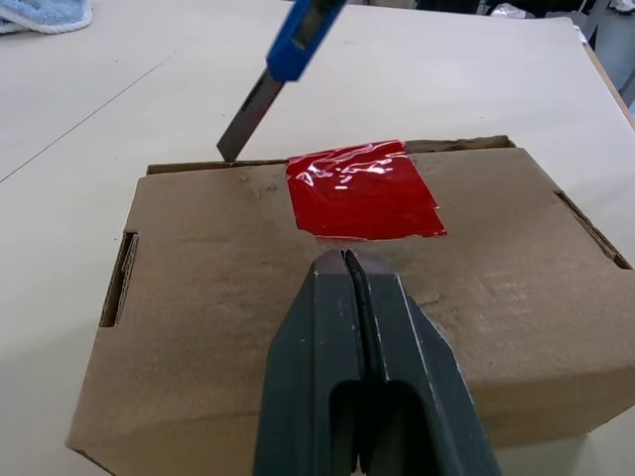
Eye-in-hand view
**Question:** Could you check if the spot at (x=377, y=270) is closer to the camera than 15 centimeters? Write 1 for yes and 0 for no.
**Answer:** 1

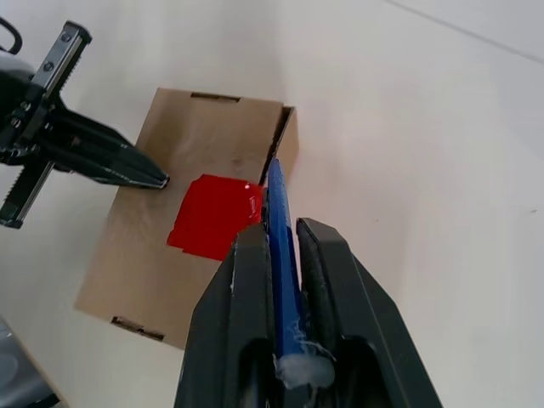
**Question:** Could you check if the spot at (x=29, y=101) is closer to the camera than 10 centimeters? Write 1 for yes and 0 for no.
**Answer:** 0

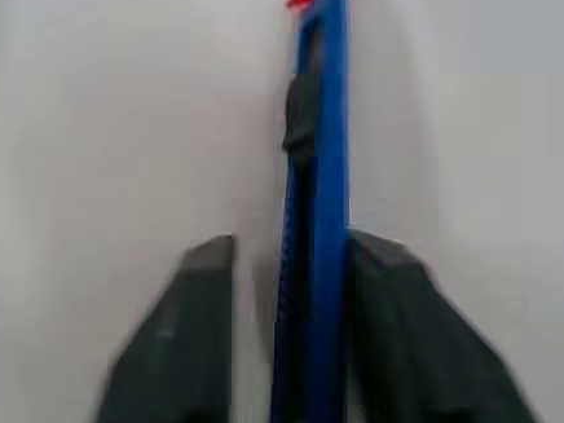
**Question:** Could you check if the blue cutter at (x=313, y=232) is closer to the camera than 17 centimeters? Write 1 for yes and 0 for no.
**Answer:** 1

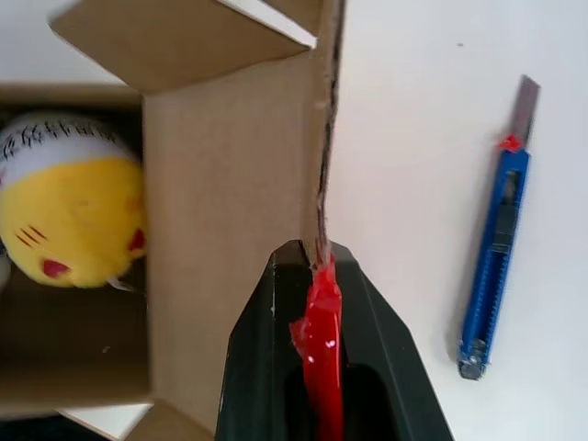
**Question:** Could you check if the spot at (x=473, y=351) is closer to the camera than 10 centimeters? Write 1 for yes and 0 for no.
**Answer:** 0

